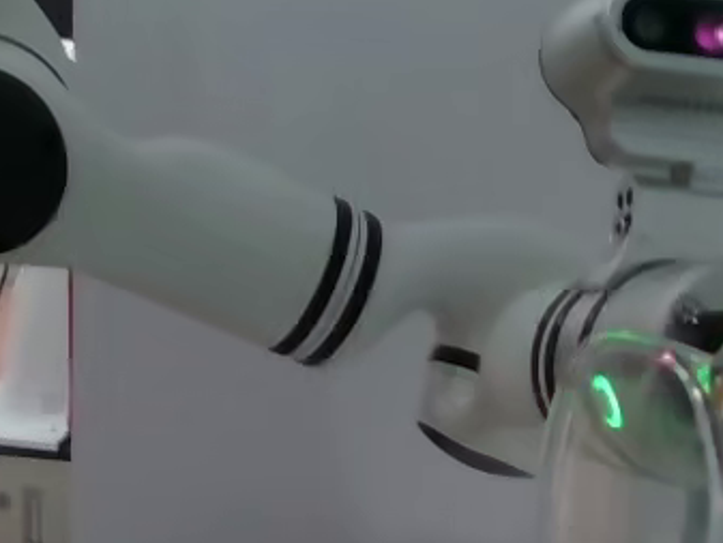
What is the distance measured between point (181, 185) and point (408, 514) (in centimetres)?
40.3

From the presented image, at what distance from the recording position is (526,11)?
68.2 cm

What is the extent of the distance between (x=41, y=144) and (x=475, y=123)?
37.2 cm

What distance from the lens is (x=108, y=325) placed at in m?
0.750

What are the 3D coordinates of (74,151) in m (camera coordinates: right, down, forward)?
(-0.084, -0.035, 0.372)

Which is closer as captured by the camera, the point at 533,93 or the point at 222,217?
the point at 222,217

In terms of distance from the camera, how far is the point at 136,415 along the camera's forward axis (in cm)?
76.1

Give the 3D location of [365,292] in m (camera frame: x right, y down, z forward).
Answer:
(0.001, 0.007, 0.436)

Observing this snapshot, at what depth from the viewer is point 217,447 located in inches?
29.92

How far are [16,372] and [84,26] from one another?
4.250ft

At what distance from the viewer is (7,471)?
190.8 cm

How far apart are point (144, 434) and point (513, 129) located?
27.8 centimetres

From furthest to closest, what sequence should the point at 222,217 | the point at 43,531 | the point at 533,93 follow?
the point at 43,531 > the point at 533,93 > the point at 222,217

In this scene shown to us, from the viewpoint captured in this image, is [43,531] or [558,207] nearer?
[558,207]

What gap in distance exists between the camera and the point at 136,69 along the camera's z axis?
71.0 centimetres

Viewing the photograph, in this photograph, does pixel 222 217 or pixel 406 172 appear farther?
pixel 406 172

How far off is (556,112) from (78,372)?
313mm

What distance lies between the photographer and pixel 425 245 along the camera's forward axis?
1.493 ft

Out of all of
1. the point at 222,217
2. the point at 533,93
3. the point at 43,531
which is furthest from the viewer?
the point at 43,531

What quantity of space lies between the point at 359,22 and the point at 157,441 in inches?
10.68

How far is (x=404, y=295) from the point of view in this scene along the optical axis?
44.8cm

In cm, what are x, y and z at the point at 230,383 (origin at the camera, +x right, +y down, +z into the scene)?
(-7.5, 6.4, 75.0)

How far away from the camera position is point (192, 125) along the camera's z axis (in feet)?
2.341
